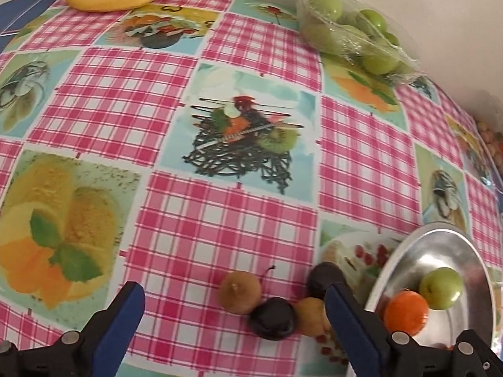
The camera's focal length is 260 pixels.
Is the orange at column 405, row 313's pixel column index in the image lower than the small brown round fruit at column 240, row 292's?
Answer:
no
Which direction, right or left as seen in the image, should the small brown round fruit at column 240, row 292 be nudged to get it closer to the orange at column 405, row 313?
Answer:
right
